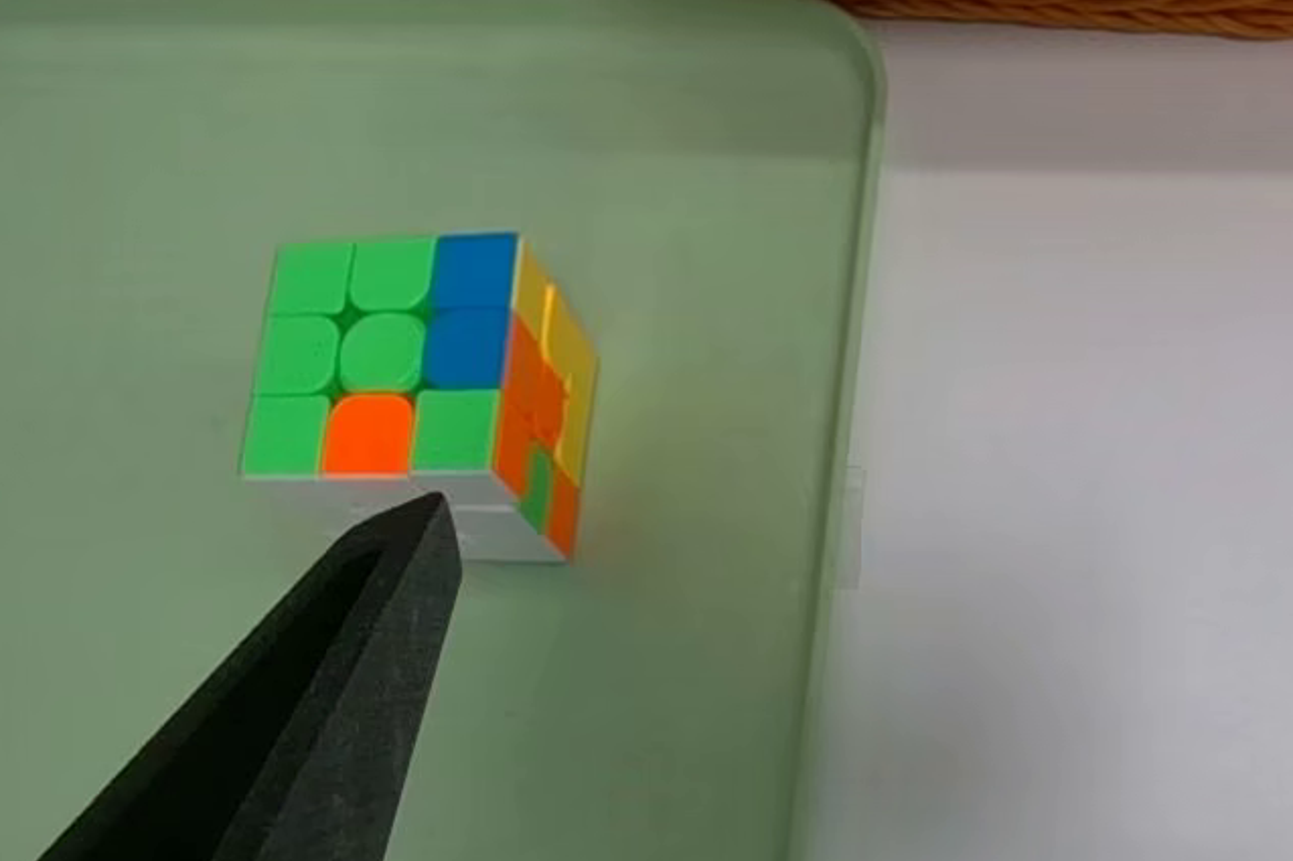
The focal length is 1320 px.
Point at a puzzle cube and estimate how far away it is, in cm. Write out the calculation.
Location: (428, 353)
Opposite edges: (256, 370), (591, 407)
Span in the image = √((591 − 256)² + (407 − 370)²) = 337 px
Real span ≈ 7.5 cm
Depth = focal length × real span / span in the image = 1320 × 7.5 / 337 = 29.4 cm
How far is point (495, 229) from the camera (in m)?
0.349
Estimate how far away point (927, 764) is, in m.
0.295
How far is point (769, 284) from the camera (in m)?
0.335
